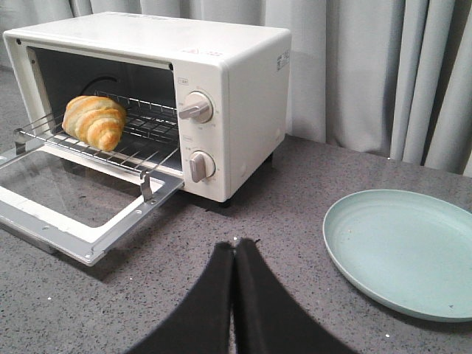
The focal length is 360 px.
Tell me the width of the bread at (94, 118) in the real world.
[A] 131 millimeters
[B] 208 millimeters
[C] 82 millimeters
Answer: [C]
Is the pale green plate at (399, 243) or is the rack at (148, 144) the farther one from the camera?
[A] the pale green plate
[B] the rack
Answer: [B]
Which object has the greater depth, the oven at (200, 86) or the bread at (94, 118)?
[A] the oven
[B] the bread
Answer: [B]
